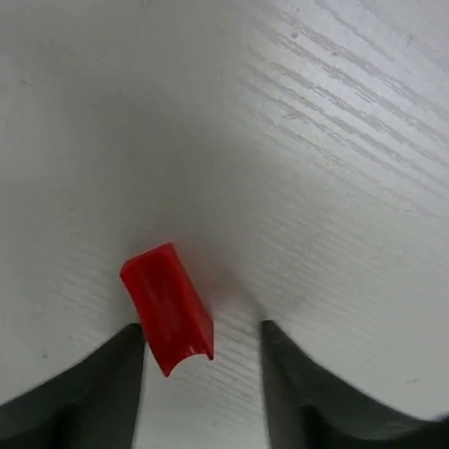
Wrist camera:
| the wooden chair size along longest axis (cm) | Not in view |
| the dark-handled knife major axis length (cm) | Not found |
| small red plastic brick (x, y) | (168,306) |
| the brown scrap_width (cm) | Not in the image |
